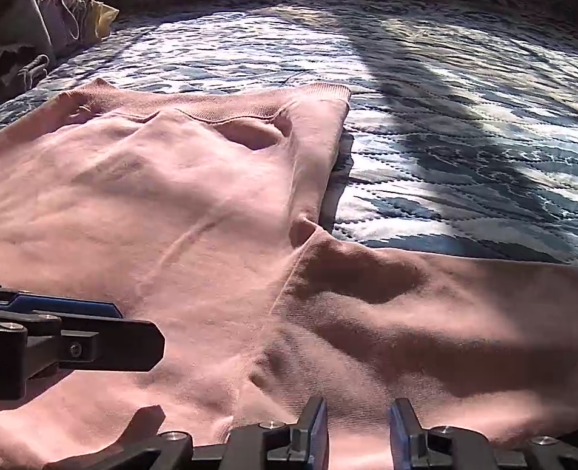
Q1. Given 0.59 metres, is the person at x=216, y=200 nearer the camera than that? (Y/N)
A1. not found

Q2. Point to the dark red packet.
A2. not visible

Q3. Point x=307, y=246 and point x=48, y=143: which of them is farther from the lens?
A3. point x=48, y=143

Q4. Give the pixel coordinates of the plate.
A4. not found

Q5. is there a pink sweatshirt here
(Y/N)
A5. Y

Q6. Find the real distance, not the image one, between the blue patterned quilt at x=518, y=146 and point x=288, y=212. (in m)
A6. 0.232

